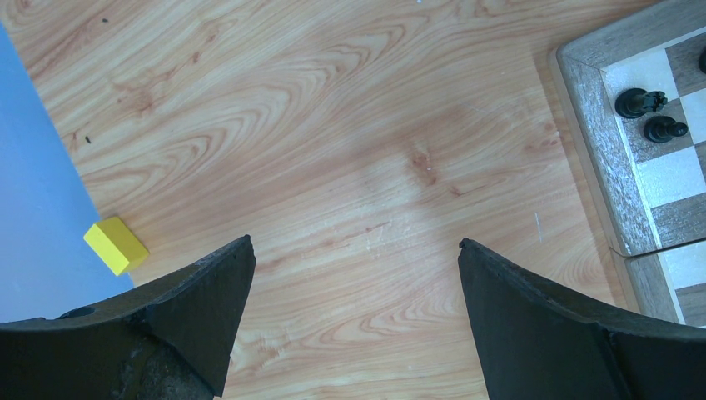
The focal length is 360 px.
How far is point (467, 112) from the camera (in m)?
0.26
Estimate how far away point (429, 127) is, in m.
0.27
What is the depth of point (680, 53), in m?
0.20
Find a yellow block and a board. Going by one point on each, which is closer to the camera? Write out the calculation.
Yellow block: pixel (109, 237), depth ~ 33.6 cm
Board: pixel (640, 53), depth ~ 20.8 cm
Depths: 20.8 < 33.6
Answer: board
